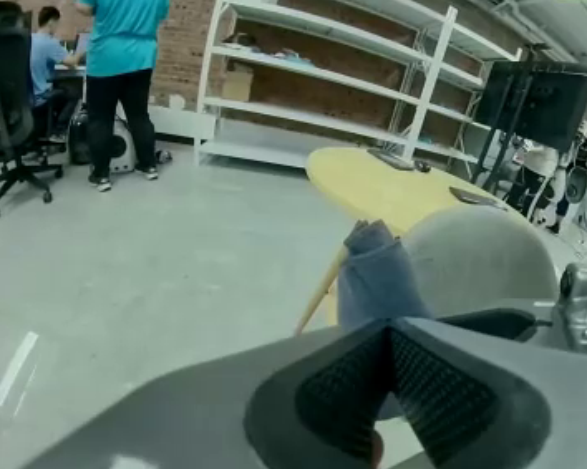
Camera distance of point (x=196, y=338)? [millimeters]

972

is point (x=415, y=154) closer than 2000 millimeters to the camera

No.

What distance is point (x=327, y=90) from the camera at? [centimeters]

241.0

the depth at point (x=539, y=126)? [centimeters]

110.8

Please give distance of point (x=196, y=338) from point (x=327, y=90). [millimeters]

2493

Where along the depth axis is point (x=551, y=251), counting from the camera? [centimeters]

170.5

